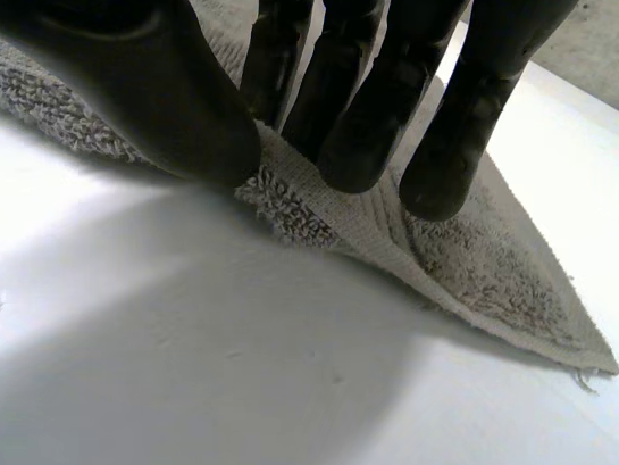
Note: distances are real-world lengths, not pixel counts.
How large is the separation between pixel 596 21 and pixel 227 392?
1.987 ft

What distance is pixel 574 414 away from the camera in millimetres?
191

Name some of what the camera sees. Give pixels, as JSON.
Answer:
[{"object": "towel", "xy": [490, 266]}]

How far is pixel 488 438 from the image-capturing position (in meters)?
0.171

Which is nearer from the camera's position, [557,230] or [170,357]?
[170,357]

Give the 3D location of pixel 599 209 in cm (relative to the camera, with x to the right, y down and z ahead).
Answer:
(21.5, -1.7, 33.7)

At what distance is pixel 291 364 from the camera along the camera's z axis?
0.163 meters

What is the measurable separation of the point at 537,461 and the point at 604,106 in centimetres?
50.8

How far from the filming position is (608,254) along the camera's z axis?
0.982 ft

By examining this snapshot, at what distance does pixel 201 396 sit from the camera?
147 mm

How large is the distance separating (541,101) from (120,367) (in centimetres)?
48.0

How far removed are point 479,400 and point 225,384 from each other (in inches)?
3.96

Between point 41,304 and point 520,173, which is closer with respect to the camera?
point 41,304

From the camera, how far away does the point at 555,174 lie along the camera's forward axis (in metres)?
0.356

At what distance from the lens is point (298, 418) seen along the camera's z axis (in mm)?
152

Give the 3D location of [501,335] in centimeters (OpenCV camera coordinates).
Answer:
(8.4, 4.5, 20.0)

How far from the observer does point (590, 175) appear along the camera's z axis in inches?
14.79
